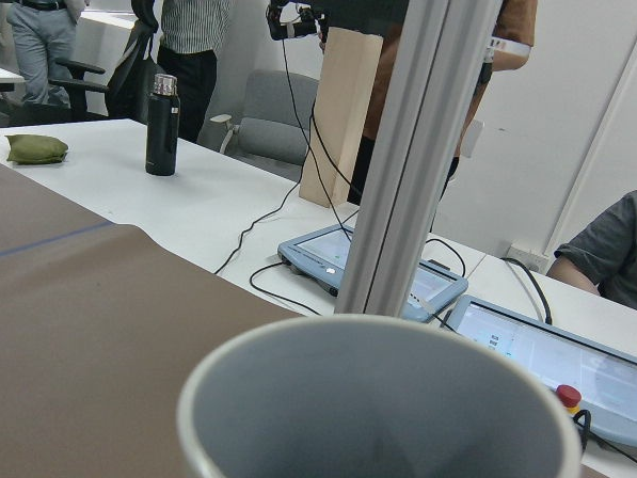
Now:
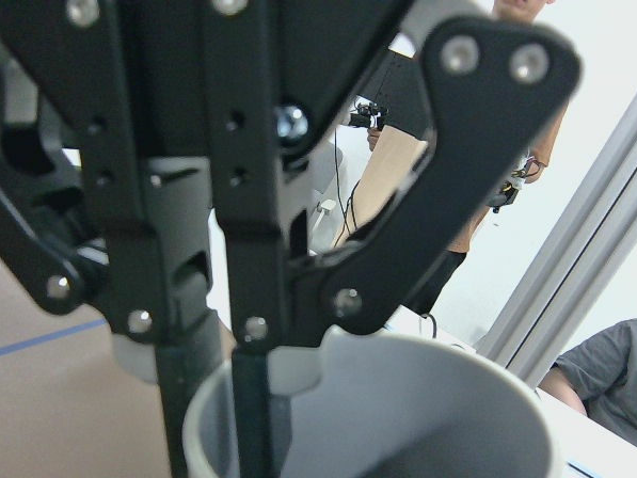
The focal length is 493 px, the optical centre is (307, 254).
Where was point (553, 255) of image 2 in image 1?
[408, 66]
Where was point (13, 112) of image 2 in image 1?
out of view
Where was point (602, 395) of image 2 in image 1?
[616, 275]
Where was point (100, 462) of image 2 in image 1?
out of view
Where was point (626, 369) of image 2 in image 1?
[635, 243]
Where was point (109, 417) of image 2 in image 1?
[2, 325]
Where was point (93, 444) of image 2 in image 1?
out of view
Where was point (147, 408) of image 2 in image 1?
[46, 314]
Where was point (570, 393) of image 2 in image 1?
[581, 277]
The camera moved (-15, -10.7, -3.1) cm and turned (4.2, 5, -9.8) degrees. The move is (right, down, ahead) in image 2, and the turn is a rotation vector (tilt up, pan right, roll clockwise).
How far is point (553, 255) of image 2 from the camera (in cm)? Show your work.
In image 1: (408, 66)
Lens distortion: small
Corrected for the turn = (408, 66) rotated by (-4.2, -5, 9.8) degrees = (388, 124)
Parallax in x = 388 - 553 = -165 px
Pixels from centre = 388 - 307 = 81 px
Depth = (focal length * move right - pixels from centre * move ahead) / parallax = (493 * (-15) - 81 * (-3.1)) / (-165) = (-7395 - (-251.1)) / (-165) = -7143.9 / (-165) = 43.3 cm
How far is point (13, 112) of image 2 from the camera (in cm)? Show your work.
In image 1: out of view, so can't triangulate
Estimated depth ~ 9.3 cm
